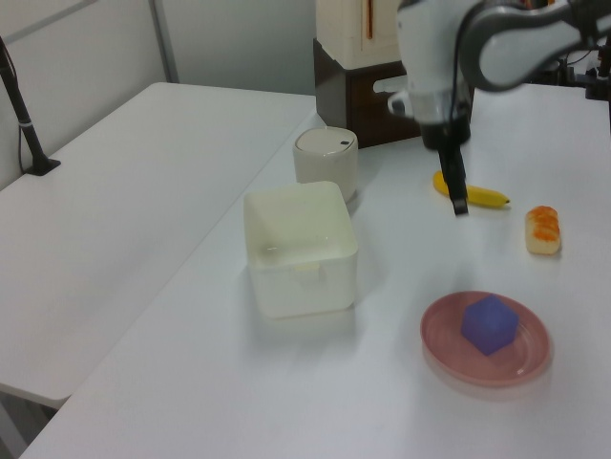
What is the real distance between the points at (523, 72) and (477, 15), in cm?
10.2
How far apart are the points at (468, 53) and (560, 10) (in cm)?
11.6
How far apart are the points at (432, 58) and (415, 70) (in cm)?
3.2
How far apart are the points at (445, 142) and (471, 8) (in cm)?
19.7
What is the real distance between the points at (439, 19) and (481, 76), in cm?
11.2
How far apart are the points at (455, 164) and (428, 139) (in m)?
0.06
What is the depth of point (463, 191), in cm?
91.0
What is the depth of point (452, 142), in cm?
90.3
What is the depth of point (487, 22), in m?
0.74
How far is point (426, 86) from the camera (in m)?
0.85
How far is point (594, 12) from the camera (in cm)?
70.7
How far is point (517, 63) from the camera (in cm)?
73.0
